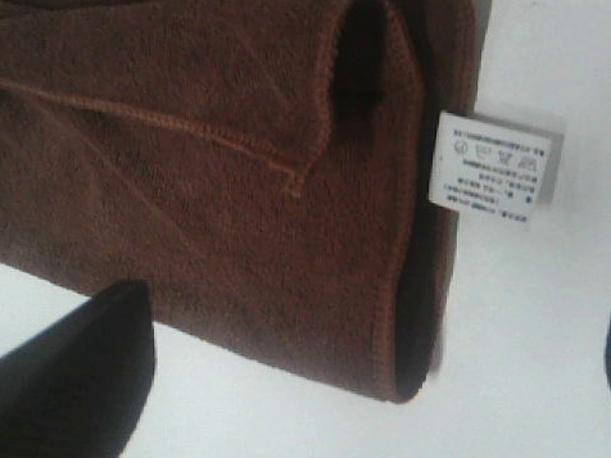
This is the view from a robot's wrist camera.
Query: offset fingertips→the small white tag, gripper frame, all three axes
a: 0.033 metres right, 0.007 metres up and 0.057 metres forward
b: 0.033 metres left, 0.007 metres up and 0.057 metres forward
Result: a
